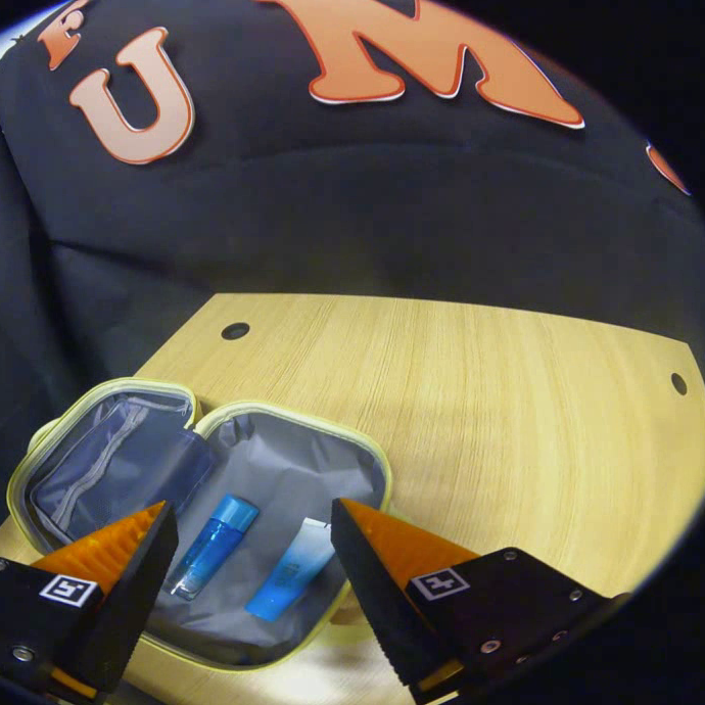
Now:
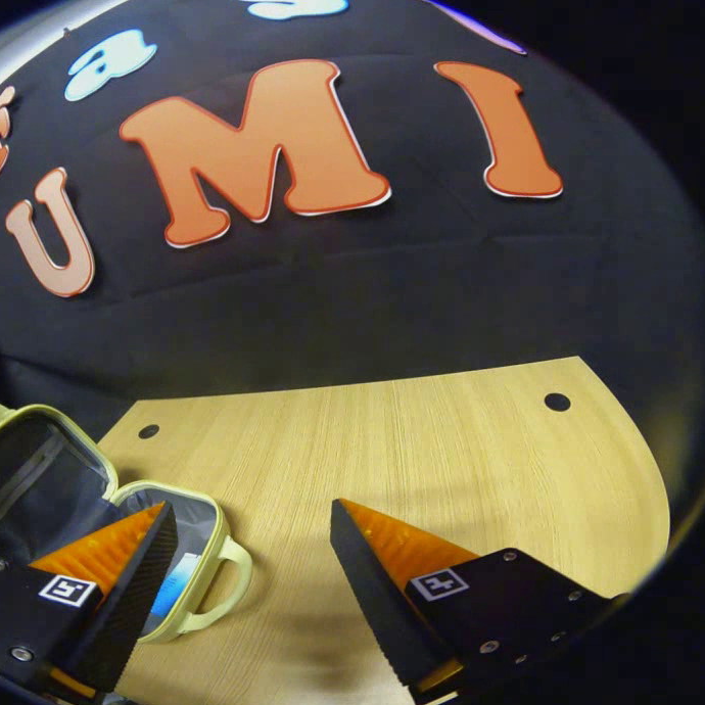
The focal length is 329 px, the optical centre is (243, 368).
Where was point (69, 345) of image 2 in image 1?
[142, 225]
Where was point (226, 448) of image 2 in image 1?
[351, 363]
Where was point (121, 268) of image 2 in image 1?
[231, 126]
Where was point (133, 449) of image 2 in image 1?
[216, 351]
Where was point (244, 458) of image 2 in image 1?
[377, 379]
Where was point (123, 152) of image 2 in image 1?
[251, 13]
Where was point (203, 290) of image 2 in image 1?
[350, 159]
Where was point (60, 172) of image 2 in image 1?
[159, 30]
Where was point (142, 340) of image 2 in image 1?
[246, 218]
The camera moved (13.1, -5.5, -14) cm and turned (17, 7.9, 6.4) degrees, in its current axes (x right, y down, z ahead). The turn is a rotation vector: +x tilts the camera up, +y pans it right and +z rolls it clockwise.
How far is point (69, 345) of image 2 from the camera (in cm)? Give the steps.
Match in image 1: (142, 225)
Lens distortion: too large to triangulate
Depth ≈ 77.8 cm
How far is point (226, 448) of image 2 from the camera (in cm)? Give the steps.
Match in image 1: (351, 363)
Lens distortion: too large to triangulate
Depth ≈ 60.4 cm
